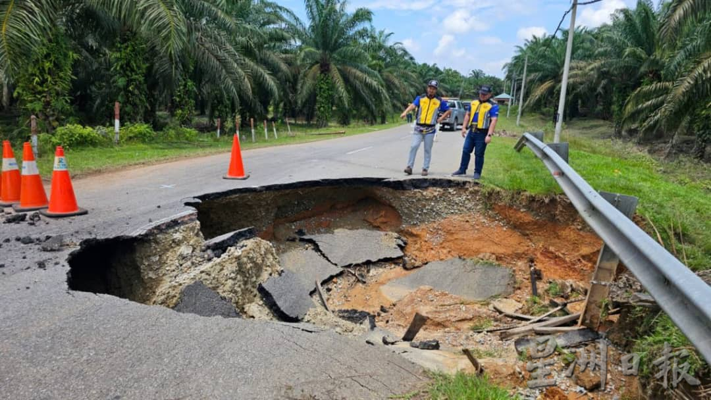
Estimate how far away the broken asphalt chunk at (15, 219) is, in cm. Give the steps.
Edges: (4, 218), (26, 217)
True size ≈ 24.9 cm
Size in the image = √((26 - 4)² + (218 - 217)²) = 22 px
Focal length ≈ 440 px
Depth = focal length × true size / size in the image = 440 × 24.9 / 22 = 498.0 cm
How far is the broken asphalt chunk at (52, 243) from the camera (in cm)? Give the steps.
Edges: (41, 244), (64, 244)
True size ≈ 21.8 cm
Size in the image = 64 - 41 = 23 px
Depth = focal length × true size / size in the image = 440 × 21.8 / 23 = 417.0 cm
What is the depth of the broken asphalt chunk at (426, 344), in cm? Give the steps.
Edges: (410, 344), (440, 344)
True size ≈ 25.8 cm
Size in the image = 440 - 410 = 30 px
Depth = focal length × true size / size in the image = 440 × 25.8 / 30 = 378.4 cm
